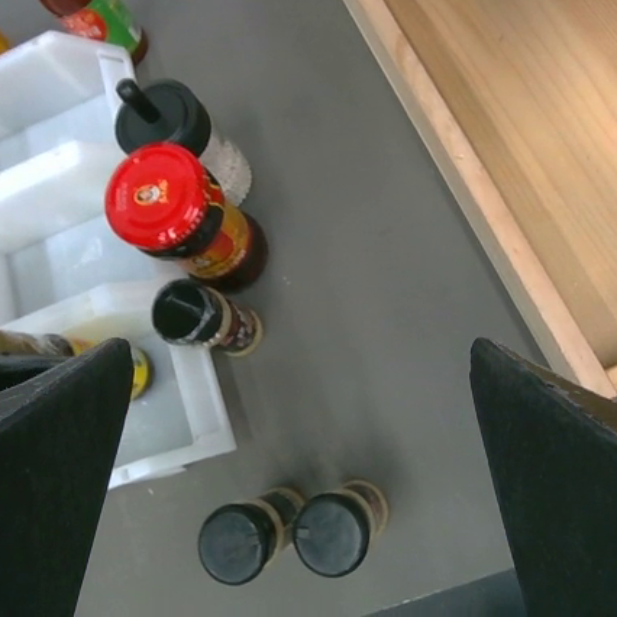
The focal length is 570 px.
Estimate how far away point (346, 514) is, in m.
0.292
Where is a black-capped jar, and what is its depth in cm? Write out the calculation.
Position in the image: (242, 536)
Opposite edges: (225, 505), (275, 555)
Apparent size = √((275 − 225)² + (555 − 505)²) = 71 px
True size ≈ 3.8 cm
Distance = focal length × true size / apparent size = 570 × 3.8 / 71 = 30.5 cm
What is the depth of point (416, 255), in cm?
42.8
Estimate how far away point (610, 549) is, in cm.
8.1
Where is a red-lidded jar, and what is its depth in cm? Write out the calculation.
Position in the image: (167, 207)
Opposite edges: (154, 255), (221, 189)
Apparent size = √((221 − 154)² + (255 − 189)²) = 94 px
True size ≈ 5.6 cm
Distance = focal length × true size / apparent size = 570 × 5.6 / 94 = 34.0 cm
